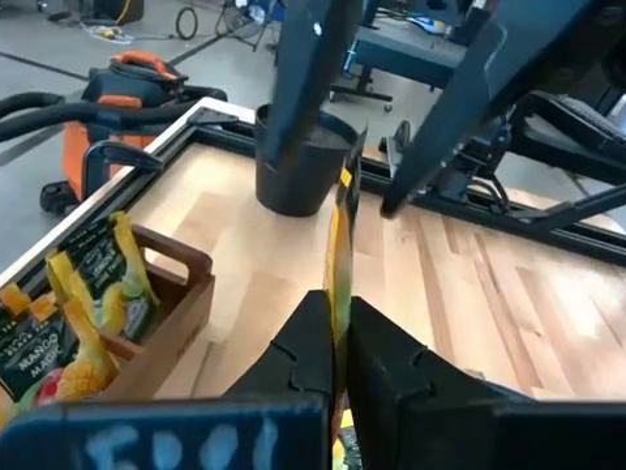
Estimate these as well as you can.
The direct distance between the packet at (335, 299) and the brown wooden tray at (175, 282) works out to 25 centimetres.
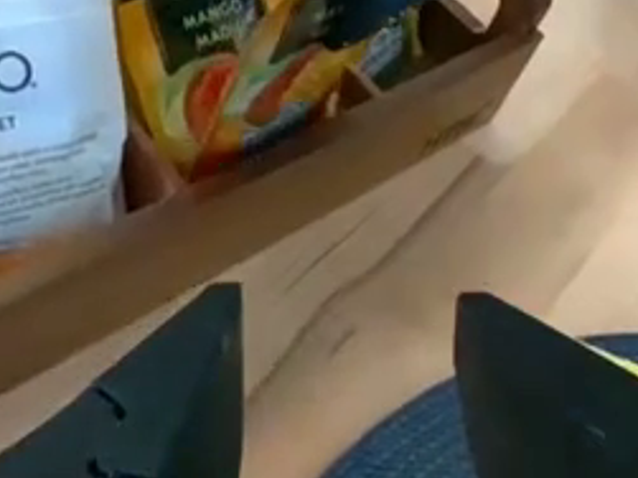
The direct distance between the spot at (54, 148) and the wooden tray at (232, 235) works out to 7 centimetres.
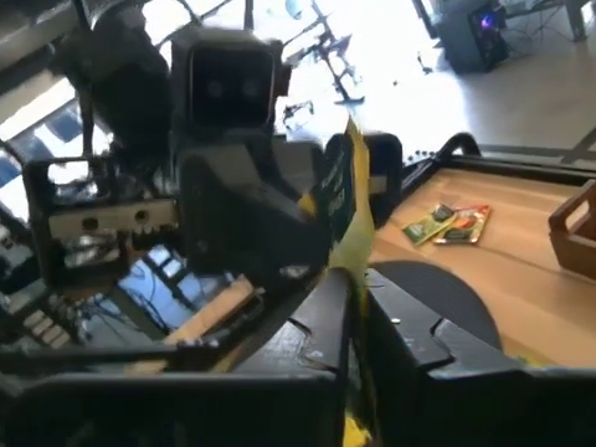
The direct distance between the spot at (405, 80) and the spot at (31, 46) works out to 376 centimetres.
